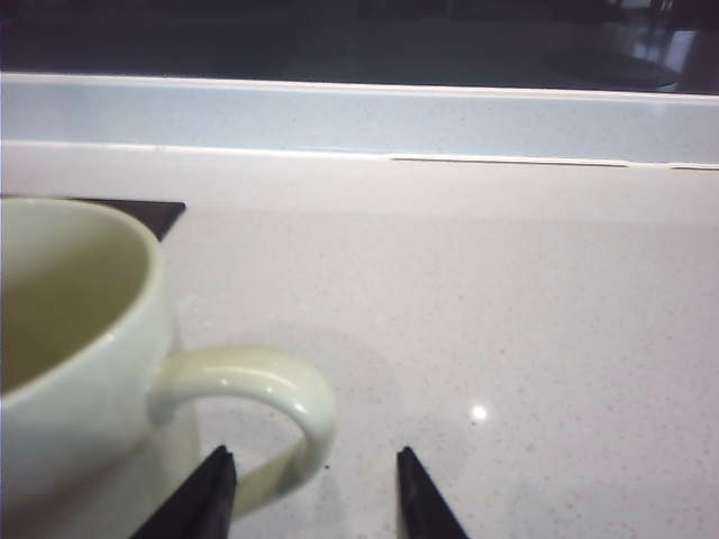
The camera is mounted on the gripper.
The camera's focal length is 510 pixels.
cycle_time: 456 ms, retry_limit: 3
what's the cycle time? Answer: 456 ms
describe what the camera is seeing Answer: A close-up of a pale cream mug with its handle pointing right on a light speckled surface, with two dark gripper tips at the bottom edge.
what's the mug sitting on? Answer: a light speckled countertop
Tell me how far into the scene point (155, 440) sits, measured from the camera. A rough figure will do. Answer: 4 inches
What is the distance between the camera and the speckled counter at (504, 325)? A rough figure will do. Answer: 10 inches
How much more remote from the camera is point (41, 197) than point (107, 274)? A rough figure will do. Answer: 8 inches
